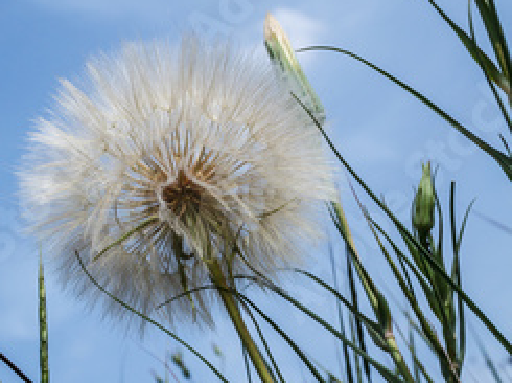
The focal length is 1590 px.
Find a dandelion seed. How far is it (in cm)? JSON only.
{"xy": [176, 176], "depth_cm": 48.0}
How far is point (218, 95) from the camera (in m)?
0.484
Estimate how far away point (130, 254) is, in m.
0.487
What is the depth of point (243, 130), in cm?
48.5
